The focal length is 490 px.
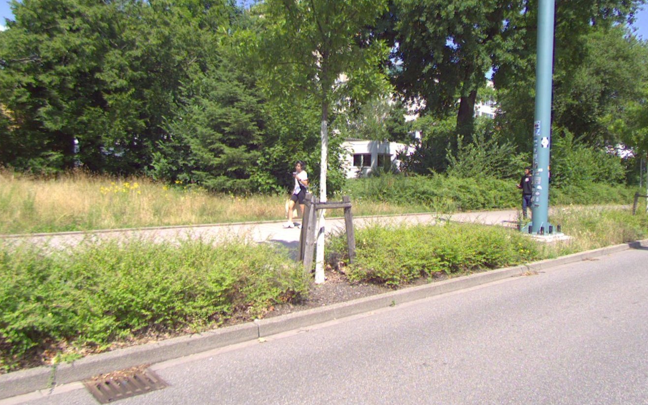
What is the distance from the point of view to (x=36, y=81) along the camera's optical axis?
18917 millimetres

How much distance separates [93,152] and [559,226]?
18.7 m

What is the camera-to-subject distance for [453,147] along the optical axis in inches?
926

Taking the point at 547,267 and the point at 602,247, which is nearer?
the point at 547,267

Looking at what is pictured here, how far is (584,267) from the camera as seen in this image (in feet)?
29.2

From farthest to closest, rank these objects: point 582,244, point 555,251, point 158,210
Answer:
point 158,210 > point 582,244 > point 555,251

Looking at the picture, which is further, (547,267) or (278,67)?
(547,267)

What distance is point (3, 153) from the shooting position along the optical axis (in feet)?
72.9

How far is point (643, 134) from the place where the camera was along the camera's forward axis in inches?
604

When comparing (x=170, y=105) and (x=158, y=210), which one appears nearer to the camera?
(x=158, y=210)

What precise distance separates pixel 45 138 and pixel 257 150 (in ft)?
31.7

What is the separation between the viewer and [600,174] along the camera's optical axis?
2752cm

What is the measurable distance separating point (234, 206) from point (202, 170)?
8120 millimetres

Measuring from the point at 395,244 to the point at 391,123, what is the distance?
2084 inches

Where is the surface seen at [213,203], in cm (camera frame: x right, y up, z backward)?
(-317, -4, -1378)

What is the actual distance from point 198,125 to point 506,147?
44.7 feet

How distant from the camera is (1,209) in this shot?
9858mm

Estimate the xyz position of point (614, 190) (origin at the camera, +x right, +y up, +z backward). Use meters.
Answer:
(16.96, 0.71, -29.37)

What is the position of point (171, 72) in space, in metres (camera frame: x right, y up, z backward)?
(-7.04, 5.76, -21.87)

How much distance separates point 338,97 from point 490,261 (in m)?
3.94

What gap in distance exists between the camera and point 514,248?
847 cm

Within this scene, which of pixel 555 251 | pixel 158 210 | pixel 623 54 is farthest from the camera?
pixel 623 54

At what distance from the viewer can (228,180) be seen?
1732 cm
